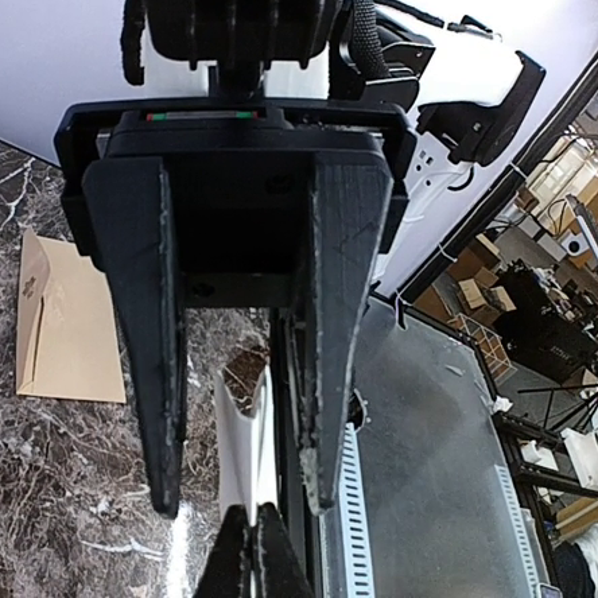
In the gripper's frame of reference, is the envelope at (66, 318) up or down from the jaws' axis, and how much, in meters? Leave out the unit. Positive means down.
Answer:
0.141
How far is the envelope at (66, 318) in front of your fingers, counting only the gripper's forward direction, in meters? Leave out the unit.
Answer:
0.343
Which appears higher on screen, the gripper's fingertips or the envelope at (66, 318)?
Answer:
the envelope at (66, 318)
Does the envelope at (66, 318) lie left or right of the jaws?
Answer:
left
